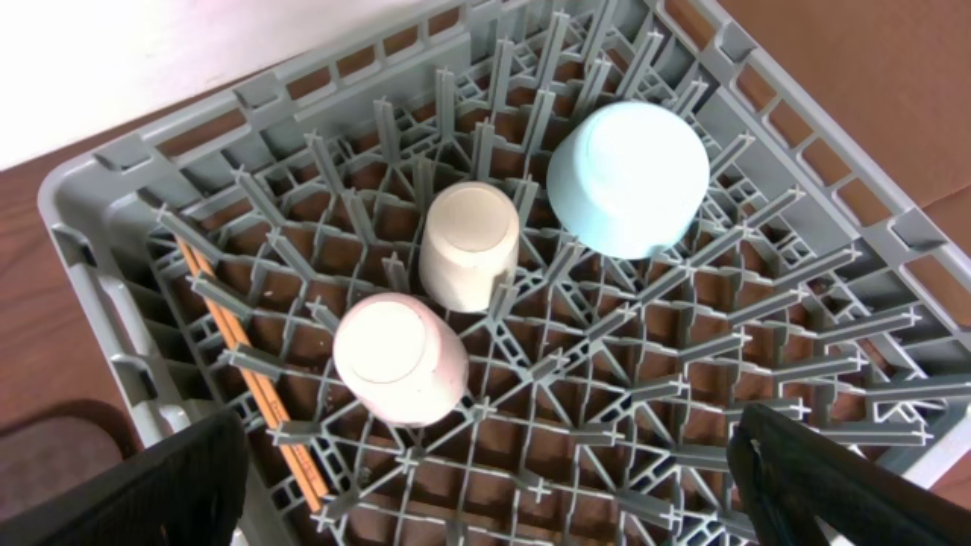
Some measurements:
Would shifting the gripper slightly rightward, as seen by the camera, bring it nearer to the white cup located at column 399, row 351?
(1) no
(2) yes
1
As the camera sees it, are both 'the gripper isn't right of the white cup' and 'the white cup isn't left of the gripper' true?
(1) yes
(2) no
2
